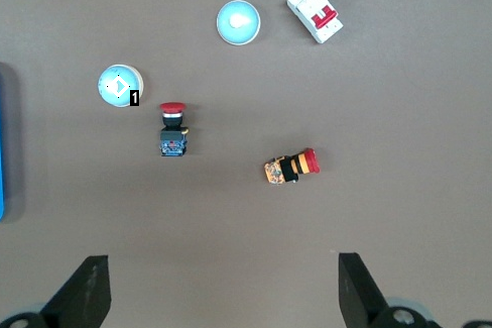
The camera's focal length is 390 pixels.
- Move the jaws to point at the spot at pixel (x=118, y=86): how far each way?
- Left by 17.3 centimetres, then up by 6.0 centimetres.
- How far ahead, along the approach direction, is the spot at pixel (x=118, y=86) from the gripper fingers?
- About 40.5 centimetres.
